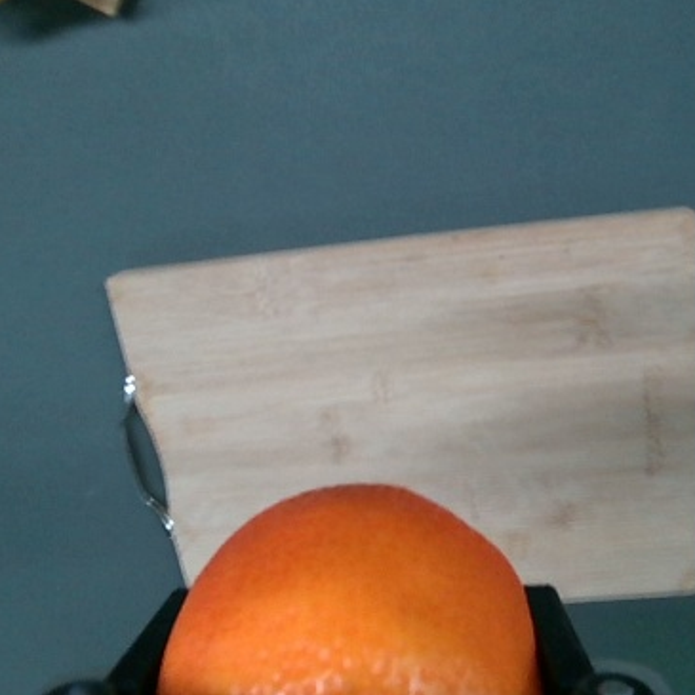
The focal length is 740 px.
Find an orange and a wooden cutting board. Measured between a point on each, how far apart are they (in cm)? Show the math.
Orange: at (351, 671), depth ~ 11.0 cm
Wooden cutting board: at (507, 372), depth ~ 42.2 cm
Gap in the image plane ~ 7.7 cm
Depth gap = 42.2 - 11.0 = 31.2 cm
Distance = sqrt(gap in the image plane**2 + depth gap**2) = sqrt(7.7**2 + 31.2**2) = 32.1 cm
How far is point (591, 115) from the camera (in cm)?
38.4
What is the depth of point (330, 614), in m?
0.12
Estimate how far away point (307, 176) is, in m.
0.41
